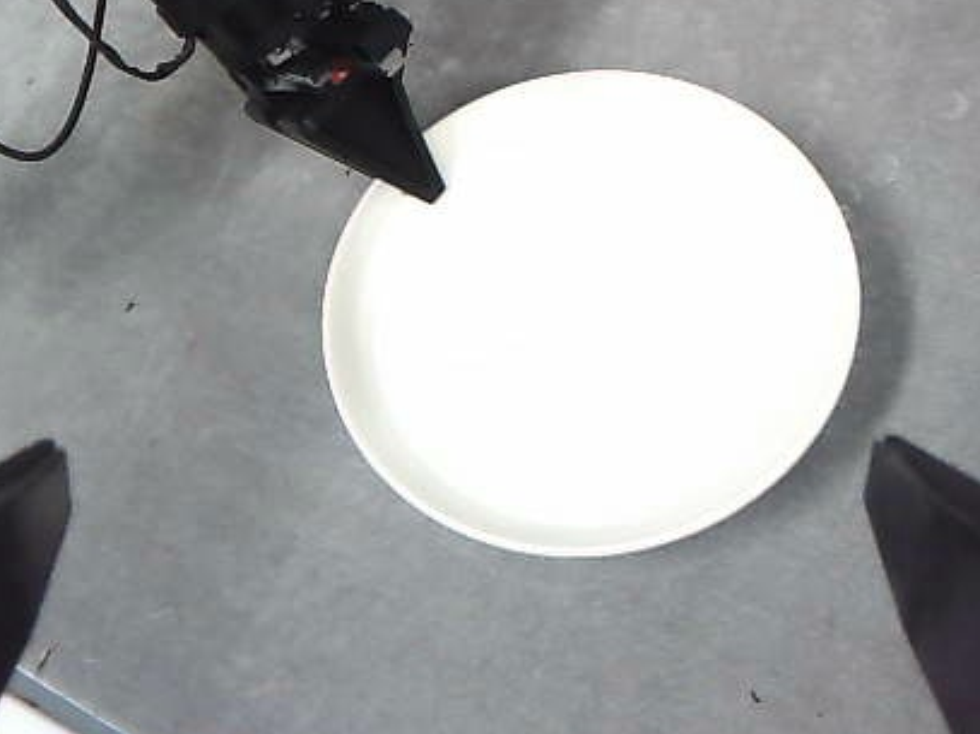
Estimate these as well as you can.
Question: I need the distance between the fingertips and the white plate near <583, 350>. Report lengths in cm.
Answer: 32.1 cm

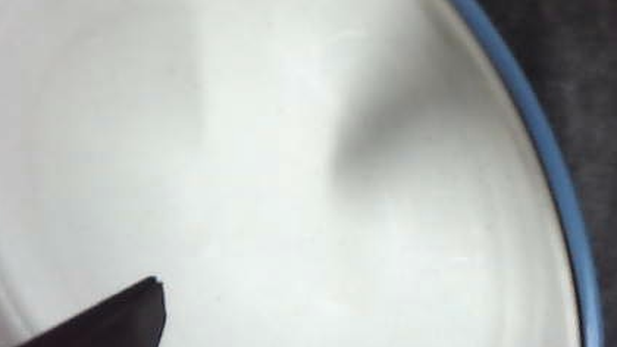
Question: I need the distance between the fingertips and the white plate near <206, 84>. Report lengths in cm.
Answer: 7.6 cm

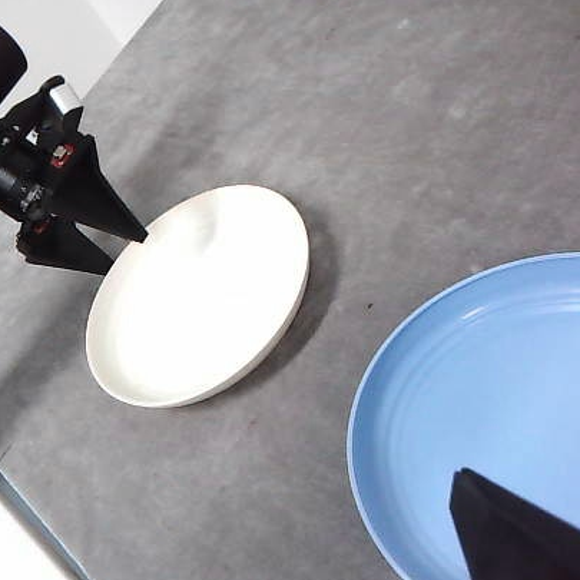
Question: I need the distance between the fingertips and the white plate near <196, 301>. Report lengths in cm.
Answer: 39.0 cm

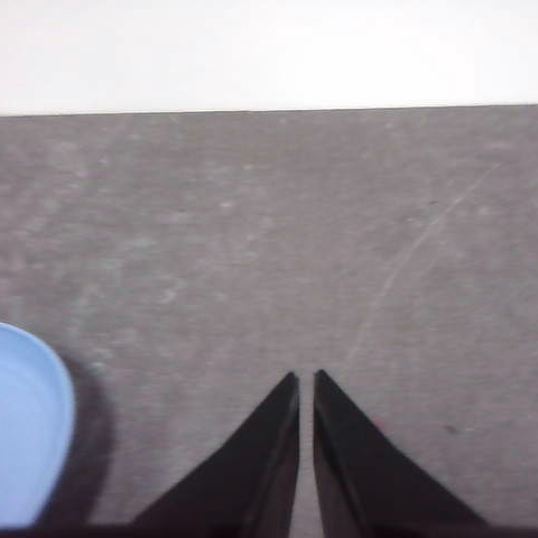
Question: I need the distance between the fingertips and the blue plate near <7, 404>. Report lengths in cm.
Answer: 21.2 cm

